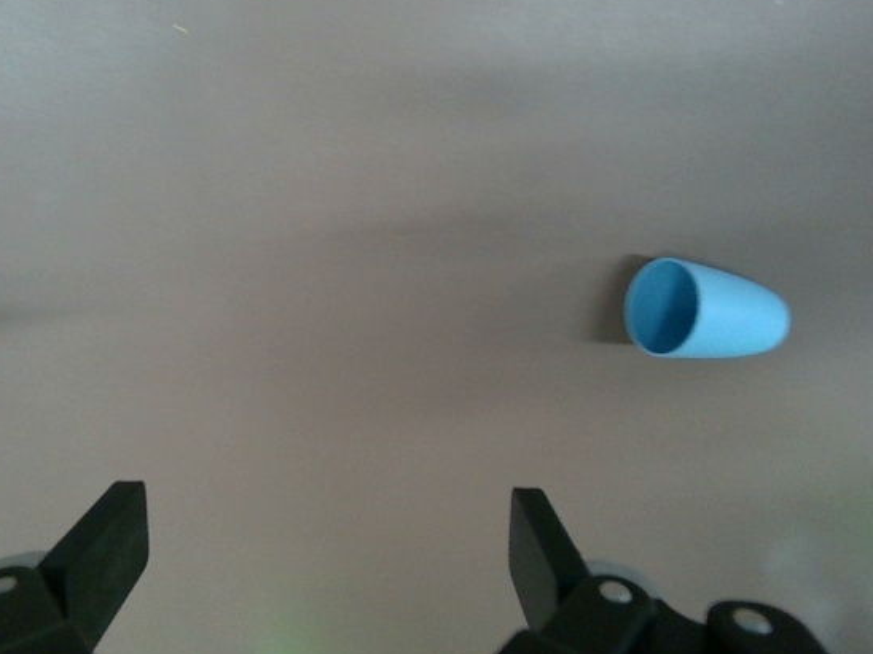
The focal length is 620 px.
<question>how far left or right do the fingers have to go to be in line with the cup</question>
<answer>right 30.0 cm</answer>
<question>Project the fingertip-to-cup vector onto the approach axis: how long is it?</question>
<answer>31.2 cm</answer>
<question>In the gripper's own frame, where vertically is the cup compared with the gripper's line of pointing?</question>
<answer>up 0.4 cm</answer>
